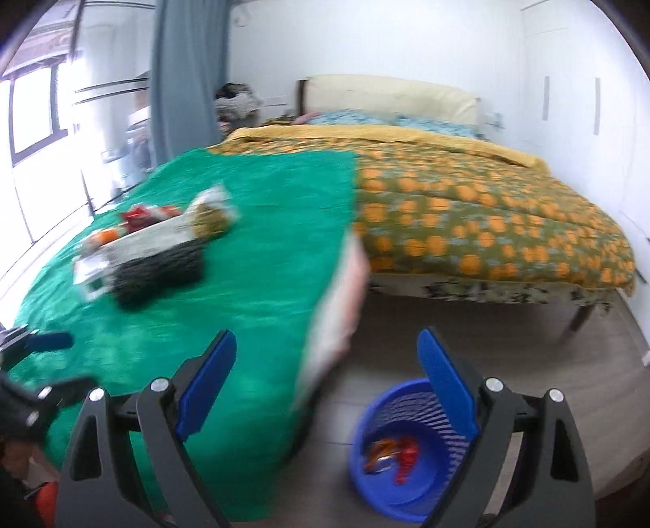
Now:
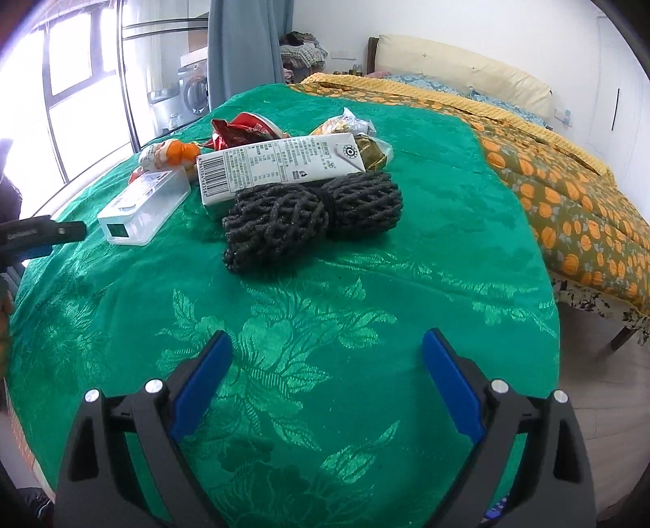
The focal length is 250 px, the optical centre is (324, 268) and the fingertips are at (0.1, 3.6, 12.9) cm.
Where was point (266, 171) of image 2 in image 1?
[134, 251]
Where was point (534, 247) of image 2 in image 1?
[319, 266]
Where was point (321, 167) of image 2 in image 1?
[163, 243]
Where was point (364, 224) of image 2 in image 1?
[183, 273]
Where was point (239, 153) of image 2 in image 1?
[123, 242]
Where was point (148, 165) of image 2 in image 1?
[86, 250]
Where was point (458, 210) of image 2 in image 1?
[275, 249]
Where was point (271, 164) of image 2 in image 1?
[136, 246]
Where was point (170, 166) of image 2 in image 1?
[100, 248]
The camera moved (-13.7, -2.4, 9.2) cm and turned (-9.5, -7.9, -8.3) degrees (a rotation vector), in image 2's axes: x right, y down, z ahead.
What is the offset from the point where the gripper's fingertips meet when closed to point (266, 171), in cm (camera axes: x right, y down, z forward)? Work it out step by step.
Same point in image 1: (134, 251)
Lens distortion: too large to triangulate
Estimated depth: about 15.4 cm
Right of the camera: about -3.9 cm
Down from the camera: about -6.5 cm
Offset = (right, down, depth) - fingertips = (-3.9, -6.5, 15.4) - (0.1, 3.6, 12.9) = (-4.0, -10.1, 2.5) cm
Between the fingers? no
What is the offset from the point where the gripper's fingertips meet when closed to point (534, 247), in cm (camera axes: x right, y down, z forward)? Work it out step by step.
Same point in image 1: (319, 266)
Lens distortion: too large to triangulate
Estimated depth: about 16.3 cm
Right of the camera: about 18.7 cm
Down from the camera: about -1.9 cm
Offset = (right, down, depth) - fingertips = (18.7, -1.9, 16.3) - (0.1, 3.6, 12.9) = (18.6, -5.5, 3.4) cm
Between the fingers? no
